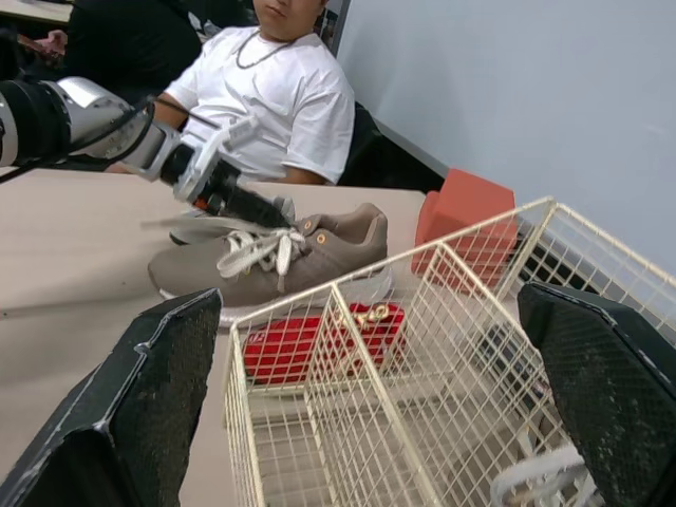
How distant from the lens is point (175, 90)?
3.353ft

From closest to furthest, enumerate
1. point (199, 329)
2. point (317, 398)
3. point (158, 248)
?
point (199, 329), point (317, 398), point (158, 248)

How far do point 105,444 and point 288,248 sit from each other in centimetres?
34.1

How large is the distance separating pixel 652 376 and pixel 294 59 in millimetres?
961

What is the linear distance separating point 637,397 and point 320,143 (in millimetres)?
880

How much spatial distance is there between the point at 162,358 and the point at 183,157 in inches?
15.00

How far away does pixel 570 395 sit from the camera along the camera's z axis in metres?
0.082

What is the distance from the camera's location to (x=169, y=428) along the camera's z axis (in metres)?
0.071

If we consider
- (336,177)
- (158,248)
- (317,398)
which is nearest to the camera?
(317,398)

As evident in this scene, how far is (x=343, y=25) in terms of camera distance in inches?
50.26

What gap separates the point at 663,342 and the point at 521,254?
0.885ft

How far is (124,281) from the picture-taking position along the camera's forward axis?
41.4 centimetres

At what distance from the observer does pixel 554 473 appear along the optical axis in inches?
6.50

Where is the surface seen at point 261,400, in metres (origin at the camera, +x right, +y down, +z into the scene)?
(-0.060, 0.117, 0.336)

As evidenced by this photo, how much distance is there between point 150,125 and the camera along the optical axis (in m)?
0.387

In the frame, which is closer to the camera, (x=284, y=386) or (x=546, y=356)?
(x=546, y=356)

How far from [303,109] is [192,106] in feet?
1.012

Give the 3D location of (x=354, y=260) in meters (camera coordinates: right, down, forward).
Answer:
(0.019, 0.004, 0.422)

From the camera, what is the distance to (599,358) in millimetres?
73

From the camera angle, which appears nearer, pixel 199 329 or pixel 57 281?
pixel 199 329

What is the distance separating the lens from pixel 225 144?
421 mm

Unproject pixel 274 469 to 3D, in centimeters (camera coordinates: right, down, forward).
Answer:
(-4.4, 15.2, 29.4)

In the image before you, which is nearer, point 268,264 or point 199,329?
point 199,329
